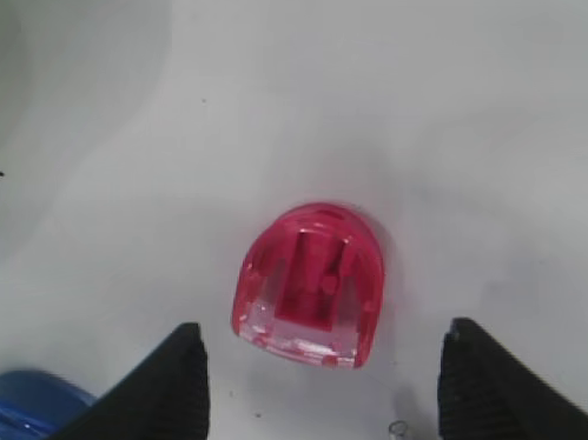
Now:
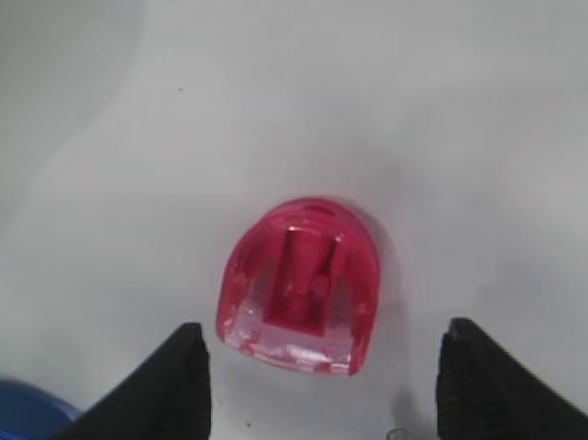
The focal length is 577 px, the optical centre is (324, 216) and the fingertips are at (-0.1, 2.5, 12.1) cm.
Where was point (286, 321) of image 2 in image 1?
[296, 317]
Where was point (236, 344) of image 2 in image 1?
[249, 337]
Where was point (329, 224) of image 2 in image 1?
[338, 227]
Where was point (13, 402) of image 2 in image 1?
[37, 390]
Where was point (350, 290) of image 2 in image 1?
[356, 288]
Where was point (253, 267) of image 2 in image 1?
[267, 266]
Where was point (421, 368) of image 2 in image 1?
[422, 363]
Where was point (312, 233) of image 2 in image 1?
[323, 235]
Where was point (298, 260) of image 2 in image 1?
[309, 260]
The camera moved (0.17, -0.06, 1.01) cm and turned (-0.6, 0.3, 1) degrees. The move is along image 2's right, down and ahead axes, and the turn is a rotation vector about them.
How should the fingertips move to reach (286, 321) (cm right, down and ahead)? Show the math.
In image 1: (296, 317)
Lens distortion: small
Corrected for the turn = (296, 317) rotated by (0.6, -0.3, -1) degrees = (295, 311)
Parallax in y = 311 − 321 = -10 px
Pixels from centre = 311 − 216 = 95 px
Depth = (focal length × move down − pixels from centre × move ahead) ÷ parallax = (577 × (-0.06) − 95 × 1.01) ÷ (-10) = (-34.62 − 95.95) ÷ (-10) = -130.57 ÷ (-10) = 13.1 cm
Right of the camera = (x − centre x) × depth ÷ focal length = (286 − 324) × 13.1 ÷ 577 = -0.9 cm
Down from the camera = (y − centre y) × depth ÷ focal length = (321 − 216) × 13.1 ÷ 577 = 2.4 cm
From the fingertips = (right, down, depth) − fingertips = (-0.9, 2.4, 13.1) − (-0.1, 2.5, 12.1) = (-0.8, -0.1, 1.0) cm
If I closed now, would that point be between the fingertips? maybe
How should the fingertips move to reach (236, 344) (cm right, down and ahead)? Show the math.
In image 1: (249, 337)
Lens distortion: small
Corrected for the turn = (249, 337) rotated by (0.6, -0.3, -1) degrees = (248, 332)
Parallax in x = 248 − 236 = 12 px
Pixels from centre = 248 − 324 = -76 px
Depth = (focal length × move right − pixels from centre × move ahead) ÷ parallax = (577 × 0.17 − (-76) × 1.01) ÷ 12 = (98.09 − (-76.76)) ÷ 12 = 174.85 ÷ 12 = 14.6 cm
Right of the camera = (x − centre x) × depth ÷ focal length = (236 − 324) × 14.6 ÷ 577 = -2.2 cm
Down from the camera = (y − centre y) × depth ÷ focal length = (344 − 216) × 14.6 ÷ 577 = 3.2 cm
From the fingertips = (right, down, depth) − fingertips = (-2.2, 3.2, 14.6) − (-0.1, 2.5, 12.1) = (-2.1, 0.7, 2.5) cm
If I closed now, would that point be between the fingertips? no
